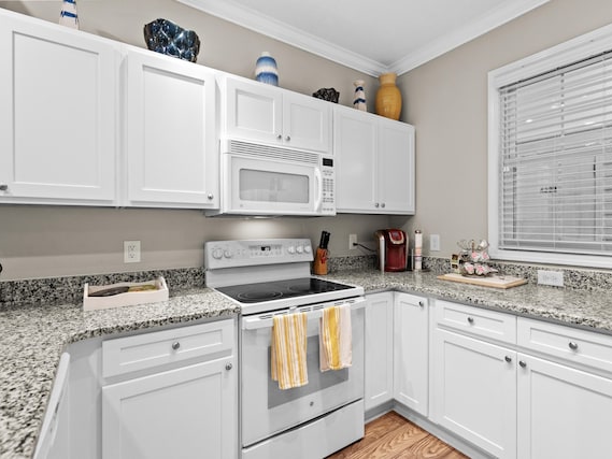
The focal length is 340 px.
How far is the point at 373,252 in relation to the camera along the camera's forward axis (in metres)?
2.93

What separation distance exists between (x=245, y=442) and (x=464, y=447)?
3.92 feet

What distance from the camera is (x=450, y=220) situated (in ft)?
8.36

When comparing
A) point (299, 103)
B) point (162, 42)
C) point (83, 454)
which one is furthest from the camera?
point (299, 103)

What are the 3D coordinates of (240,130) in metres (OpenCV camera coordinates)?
(-0.37, -0.56, 1.94)

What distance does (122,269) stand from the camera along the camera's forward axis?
1.90 meters

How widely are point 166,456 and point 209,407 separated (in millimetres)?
228

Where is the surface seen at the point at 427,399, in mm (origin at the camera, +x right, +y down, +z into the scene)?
(719, 1003, 1989)

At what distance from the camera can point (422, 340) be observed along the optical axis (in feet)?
6.55

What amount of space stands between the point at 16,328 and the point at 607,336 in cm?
220

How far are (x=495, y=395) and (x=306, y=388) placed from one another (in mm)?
932

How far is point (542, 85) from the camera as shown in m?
2.05

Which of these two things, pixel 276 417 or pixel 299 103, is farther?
pixel 299 103

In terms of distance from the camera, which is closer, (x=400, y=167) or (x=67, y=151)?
(x=67, y=151)

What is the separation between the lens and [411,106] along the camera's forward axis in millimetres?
2852

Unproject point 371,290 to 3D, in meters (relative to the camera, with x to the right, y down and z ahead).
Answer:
(0.40, 0.37, 2.07)

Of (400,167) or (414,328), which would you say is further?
(400,167)

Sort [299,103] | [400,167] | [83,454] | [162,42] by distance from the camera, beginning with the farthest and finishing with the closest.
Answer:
[400,167] > [299,103] > [162,42] > [83,454]

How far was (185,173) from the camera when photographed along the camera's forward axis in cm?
180

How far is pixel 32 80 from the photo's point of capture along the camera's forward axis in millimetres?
1452

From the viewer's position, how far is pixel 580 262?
72.9 inches

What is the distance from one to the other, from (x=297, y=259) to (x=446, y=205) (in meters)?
1.22

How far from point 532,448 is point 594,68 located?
6.53ft
